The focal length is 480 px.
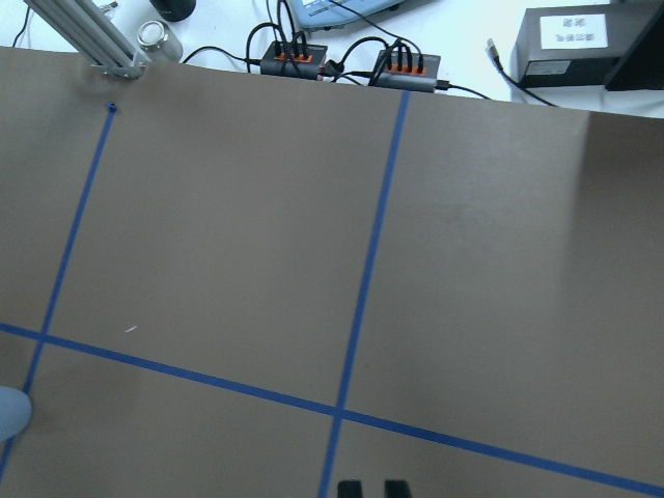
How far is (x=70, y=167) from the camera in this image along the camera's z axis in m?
0.67

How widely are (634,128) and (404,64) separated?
1.015 feet

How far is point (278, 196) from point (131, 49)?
0.29 m

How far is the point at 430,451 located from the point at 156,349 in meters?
0.34

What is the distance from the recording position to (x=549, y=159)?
55.8 cm

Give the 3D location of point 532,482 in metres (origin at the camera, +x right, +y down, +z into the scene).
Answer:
(0.204, 0.241, 0.489)

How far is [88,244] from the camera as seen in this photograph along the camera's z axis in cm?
63.4

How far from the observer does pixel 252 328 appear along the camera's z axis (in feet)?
1.88

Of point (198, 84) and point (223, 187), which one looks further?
point (198, 84)

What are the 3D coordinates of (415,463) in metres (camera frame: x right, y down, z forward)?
(0.088, 0.230, 0.510)

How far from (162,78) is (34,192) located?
238mm

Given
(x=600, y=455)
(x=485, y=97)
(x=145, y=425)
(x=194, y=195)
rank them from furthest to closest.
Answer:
(x=485, y=97) > (x=194, y=195) > (x=145, y=425) > (x=600, y=455)

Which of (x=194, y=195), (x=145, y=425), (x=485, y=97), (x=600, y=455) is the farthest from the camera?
(x=485, y=97)

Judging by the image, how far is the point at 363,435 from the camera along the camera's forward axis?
0.53m

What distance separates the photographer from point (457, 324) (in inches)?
21.06

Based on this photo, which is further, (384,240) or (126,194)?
(126,194)

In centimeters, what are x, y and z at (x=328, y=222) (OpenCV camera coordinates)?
(-0.6, -3.0, 58.5)

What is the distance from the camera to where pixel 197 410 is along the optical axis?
1.840 feet

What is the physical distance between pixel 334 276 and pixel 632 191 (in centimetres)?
34.8

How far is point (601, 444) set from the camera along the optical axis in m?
0.49

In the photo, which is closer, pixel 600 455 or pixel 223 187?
pixel 600 455

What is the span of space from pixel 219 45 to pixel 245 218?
14.16 inches

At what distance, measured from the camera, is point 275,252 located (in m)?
0.59
